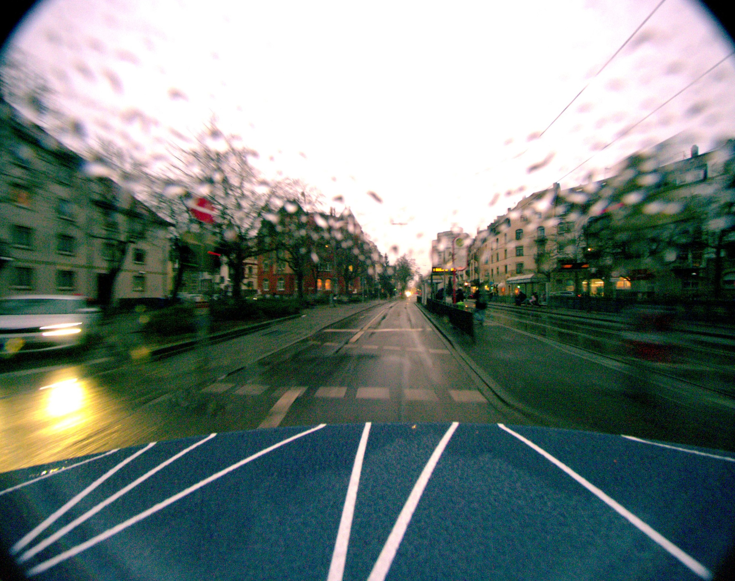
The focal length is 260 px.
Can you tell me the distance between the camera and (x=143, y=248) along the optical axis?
29104 mm

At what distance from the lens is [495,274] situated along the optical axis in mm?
62756

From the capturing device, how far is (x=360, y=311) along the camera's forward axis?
22136 mm

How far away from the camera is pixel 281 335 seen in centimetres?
1067

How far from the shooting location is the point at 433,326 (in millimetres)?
12459

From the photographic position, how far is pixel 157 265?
3080cm

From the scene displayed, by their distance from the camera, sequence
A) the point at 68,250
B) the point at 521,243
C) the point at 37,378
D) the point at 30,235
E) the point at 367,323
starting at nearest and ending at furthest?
the point at 37,378 → the point at 367,323 → the point at 30,235 → the point at 68,250 → the point at 521,243

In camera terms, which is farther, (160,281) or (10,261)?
(160,281)

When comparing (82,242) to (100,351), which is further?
(82,242)

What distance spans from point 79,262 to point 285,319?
2346cm

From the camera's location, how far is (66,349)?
22.2ft

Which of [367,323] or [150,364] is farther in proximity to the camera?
[367,323]

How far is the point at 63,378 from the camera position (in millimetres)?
5475

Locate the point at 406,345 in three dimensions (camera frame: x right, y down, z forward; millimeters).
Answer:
(1265, 1755, 8697)

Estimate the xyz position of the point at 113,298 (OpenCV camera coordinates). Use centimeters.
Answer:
(-2213, 42, 2233)

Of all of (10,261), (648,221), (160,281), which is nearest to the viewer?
(648,221)

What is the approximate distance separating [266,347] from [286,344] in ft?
2.48

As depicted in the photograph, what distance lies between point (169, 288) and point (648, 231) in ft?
133

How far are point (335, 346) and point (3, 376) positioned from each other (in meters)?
7.49

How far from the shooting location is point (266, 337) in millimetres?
10229

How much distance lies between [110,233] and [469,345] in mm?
29303

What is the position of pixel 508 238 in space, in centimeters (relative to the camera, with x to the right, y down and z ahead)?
(2967, -1168, 5480)

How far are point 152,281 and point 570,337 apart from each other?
3888cm
